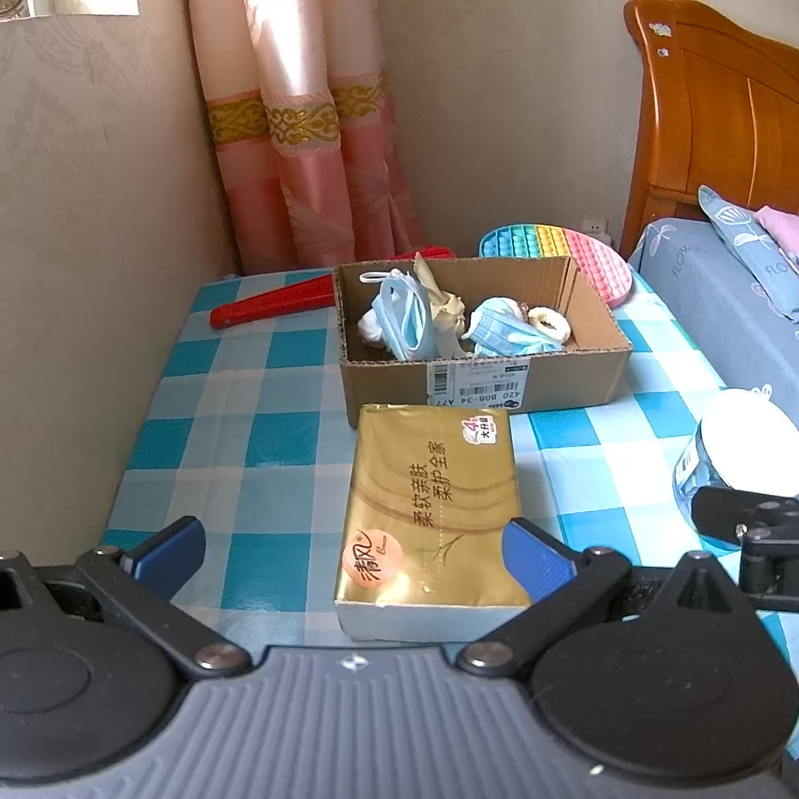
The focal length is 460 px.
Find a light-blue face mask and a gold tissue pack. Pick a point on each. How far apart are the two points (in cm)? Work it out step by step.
Light-blue face mask: pixel (401, 306), depth: about 31.8 cm
Gold tissue pack: pixel (432, 492), depth: about 23.4 cm
Difference across the image: about 11.7 cm
Depth difference = 31.8 - 23.4 = 8.4 cm
Distance = sqrt(difference across the image^2 + depth difference^2) = sqrt(11.7^2 + 8.4^2) = 14.4 cm
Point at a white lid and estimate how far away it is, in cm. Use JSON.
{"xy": [739, 434], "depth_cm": 22.1}
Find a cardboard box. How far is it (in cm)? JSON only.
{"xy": [582, 375], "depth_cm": 31.3}
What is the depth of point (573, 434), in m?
0.33
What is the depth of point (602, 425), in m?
0.33
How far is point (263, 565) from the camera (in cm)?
27.7
